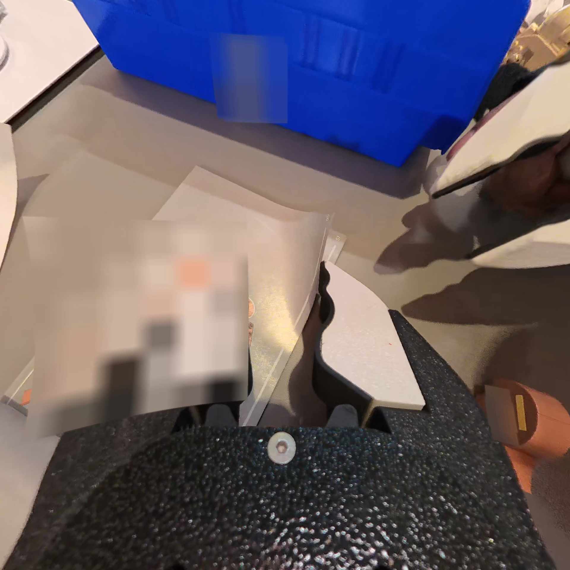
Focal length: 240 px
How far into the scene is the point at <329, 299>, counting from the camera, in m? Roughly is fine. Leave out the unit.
0.10
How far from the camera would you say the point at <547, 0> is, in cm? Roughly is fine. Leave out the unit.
24
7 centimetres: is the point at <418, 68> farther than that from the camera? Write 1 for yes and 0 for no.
1
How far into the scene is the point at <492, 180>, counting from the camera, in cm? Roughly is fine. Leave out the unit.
18
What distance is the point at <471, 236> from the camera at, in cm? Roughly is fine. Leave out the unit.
18
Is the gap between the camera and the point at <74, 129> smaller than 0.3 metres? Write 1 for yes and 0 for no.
1
